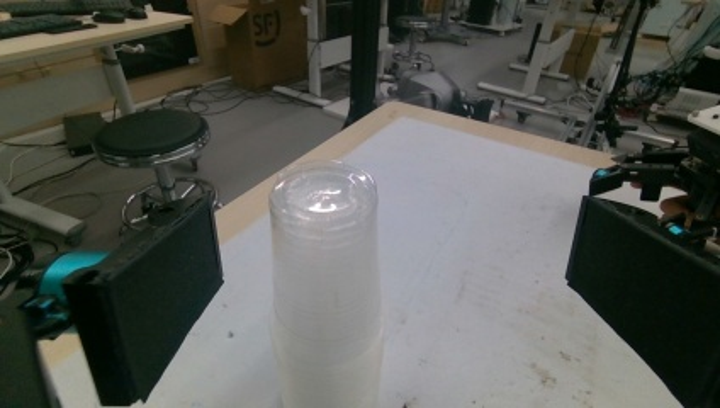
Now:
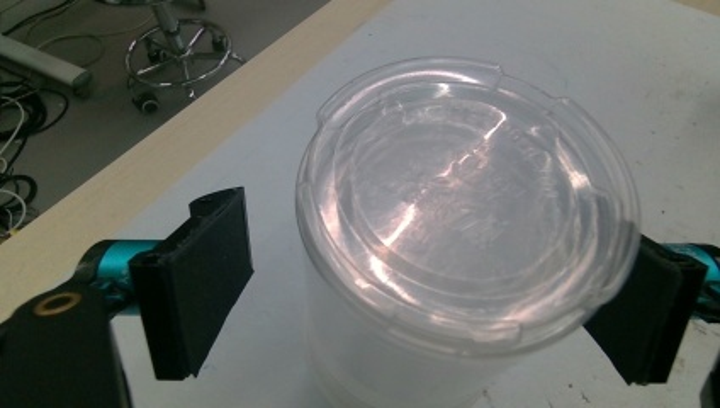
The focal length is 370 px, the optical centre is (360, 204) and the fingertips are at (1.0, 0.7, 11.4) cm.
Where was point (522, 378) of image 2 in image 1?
[437, 398]
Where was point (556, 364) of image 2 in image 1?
[462, 387]
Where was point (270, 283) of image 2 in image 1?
[247, 343]
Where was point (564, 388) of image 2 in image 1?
[469, 404]
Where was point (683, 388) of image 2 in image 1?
[555, 398]
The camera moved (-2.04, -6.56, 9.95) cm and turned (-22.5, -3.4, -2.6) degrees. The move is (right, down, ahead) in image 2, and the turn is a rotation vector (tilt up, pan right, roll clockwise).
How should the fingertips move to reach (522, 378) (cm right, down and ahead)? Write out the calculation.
Match in image 1: (437, 398)
Lens distortion: small
With the camera's turn undone = (437, 398) rotated by (22.5, 3.4, 2.6) degrees = (445, 242)
Disparity in y = 242 - 378 = -136 px
Pixels from centre = 242 - 204 = 38 px
Depth = (focal length * move down - pixels from centre * move ahead) / disparity = (370 * (-6.56) - 38 * 9.95) / (-136) = (-2427.2 - 378.1) / (-136) = -2805.3 / (-136) = 20.6 cm
Right of the camera: about 9.2 cm
Down from the camera: about 9.8 cm
From the fingertips = (right, down, depth) - fingertips = (9.2, 9.8, 20.6) - (1.0, 0.7, 11.4) = (8.2, 9.1, 9.2) cm
If I closed now, would that point be between the fingertips? no
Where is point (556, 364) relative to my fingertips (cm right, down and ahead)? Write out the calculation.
Match in image 1: (462, 387)
Lens distortion: small
With the camera's turn undone = (462, 387) rotated by (22.5, 3.4, 2.6) degrees = (470, 235)
Disparity in y = 235 - 364 = -129 px
Pixels from centre = 235 - 204 = 31 px
Depth = (focal length * move down - pixels from centre * move ahead) / disparity = (370 * (-6.56) - 31 * 9.95) / (-129) = (-2427.2 - 308.45) / (-129) = -2735.65 / (-129) = 21.2 cm
Right of the camera = (x - centre x) * depth / focal length = (556 - 360) * 21.2 / 370 = 11.2 cm
Down from the camera = (y - centre y) * depth / focal length = (364 - 204) * 21.2 / 370 = 9.2 cm
From the fingertips = (right, down, depth) - fingertips = (11.2, 9.2, 21.2) - (1.0, 0.7, 11.4) = (10.2, 8.5, 9.8) cm
If I closed now, would that point be between the fingertips? no
